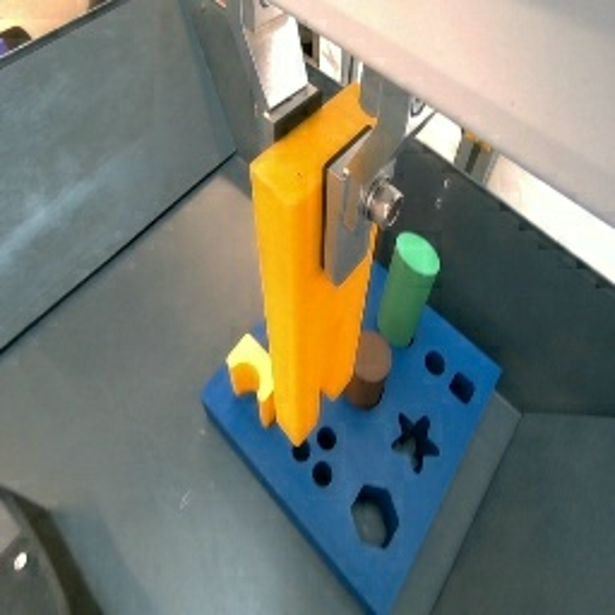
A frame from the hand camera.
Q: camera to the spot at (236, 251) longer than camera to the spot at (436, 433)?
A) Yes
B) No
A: A)
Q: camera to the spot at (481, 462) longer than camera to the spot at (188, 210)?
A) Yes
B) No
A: B)
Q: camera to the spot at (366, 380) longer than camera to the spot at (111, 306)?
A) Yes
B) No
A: B)
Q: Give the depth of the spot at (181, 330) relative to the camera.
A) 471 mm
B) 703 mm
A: A)
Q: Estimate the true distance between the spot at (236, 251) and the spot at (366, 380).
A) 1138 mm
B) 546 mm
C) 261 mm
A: C)
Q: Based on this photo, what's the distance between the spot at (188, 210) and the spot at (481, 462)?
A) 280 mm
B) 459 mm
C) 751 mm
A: B)
